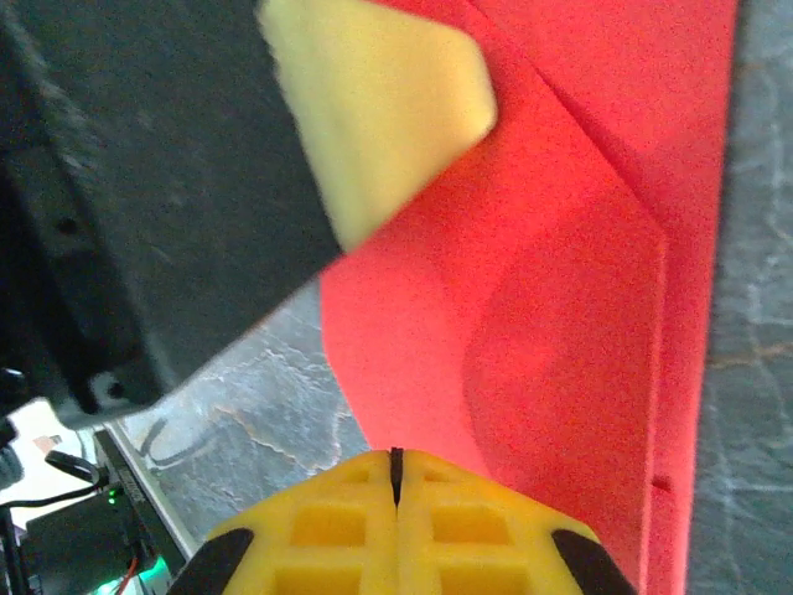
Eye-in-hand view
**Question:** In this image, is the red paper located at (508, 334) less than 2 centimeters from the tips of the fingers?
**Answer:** Nope.

